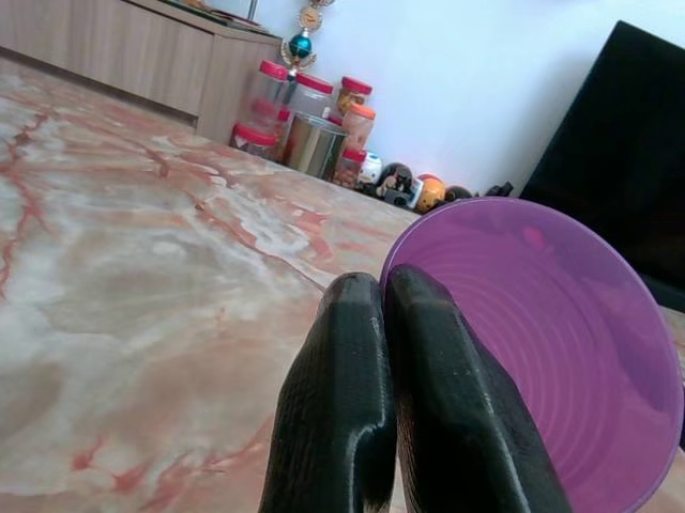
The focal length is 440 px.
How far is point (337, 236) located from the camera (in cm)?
52.9

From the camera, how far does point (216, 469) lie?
8.35 inches

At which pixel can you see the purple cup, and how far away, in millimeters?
(557,352), 127 millimeters

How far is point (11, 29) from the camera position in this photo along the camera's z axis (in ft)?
2.601

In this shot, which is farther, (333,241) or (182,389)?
(333,241)

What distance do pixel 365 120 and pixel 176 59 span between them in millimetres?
561

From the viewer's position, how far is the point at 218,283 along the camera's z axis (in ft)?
1.158

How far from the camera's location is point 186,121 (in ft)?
2.751

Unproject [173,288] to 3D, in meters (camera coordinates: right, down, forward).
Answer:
(-0.130, 0.022, 0.328)

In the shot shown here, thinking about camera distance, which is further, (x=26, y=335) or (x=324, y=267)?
(x=324, y=267)

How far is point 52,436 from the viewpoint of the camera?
7.81 inches

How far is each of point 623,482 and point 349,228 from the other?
1.591 ft

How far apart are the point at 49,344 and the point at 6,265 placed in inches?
3.38

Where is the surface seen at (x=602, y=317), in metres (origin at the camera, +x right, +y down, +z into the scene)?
(0.071, 0.016, 0.120)

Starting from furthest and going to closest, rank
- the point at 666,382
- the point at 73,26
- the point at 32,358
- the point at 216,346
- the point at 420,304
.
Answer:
the point at 73,26 → the point at 216,346 → the point at 32,358 → the point at 666,382 → the point at 420,304

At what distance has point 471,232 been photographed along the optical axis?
0.407 ft

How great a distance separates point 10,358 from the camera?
226 millimetres

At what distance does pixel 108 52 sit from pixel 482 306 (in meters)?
0.907
